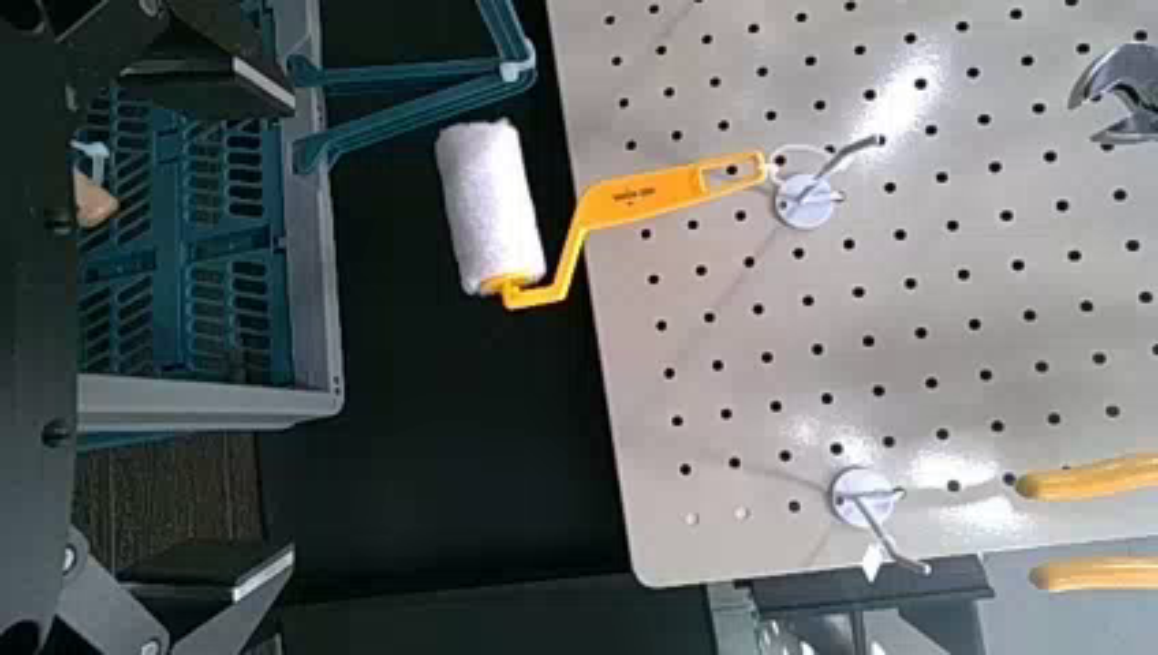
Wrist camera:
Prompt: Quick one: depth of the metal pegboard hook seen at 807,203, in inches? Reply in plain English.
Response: The depth is 13.6 inches.

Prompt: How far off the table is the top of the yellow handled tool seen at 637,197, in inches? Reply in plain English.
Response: Its top is 4.2 inches up.

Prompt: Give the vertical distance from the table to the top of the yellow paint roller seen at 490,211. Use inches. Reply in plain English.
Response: It reaches 4.7 inches.

